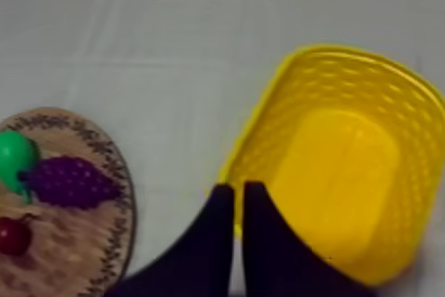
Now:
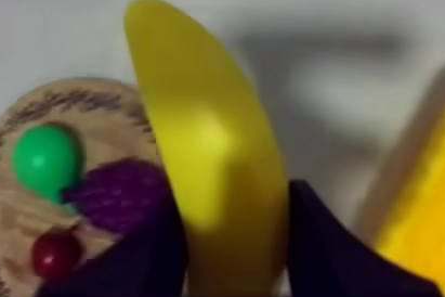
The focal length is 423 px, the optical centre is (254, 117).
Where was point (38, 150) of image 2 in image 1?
[7, 143]
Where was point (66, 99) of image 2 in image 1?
[30, 122]
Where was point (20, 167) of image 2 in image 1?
out of view
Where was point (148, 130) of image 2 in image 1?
[88, 138]
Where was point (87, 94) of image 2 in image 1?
[45, 118]
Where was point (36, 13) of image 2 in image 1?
[22, 68]
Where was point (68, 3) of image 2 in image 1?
[45, 61]
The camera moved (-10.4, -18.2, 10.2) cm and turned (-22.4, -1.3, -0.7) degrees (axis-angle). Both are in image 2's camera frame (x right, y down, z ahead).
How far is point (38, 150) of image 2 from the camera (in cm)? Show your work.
Same point in image 1: (7, 143)
Lens distortion: too large to triangulate
Estimated depth ~ 34.4 cm
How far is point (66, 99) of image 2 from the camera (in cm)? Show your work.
Same point in image 1: (30, 122)
Lens distortion: too large to triangulate
Estimated depth ~ 39.0 cm
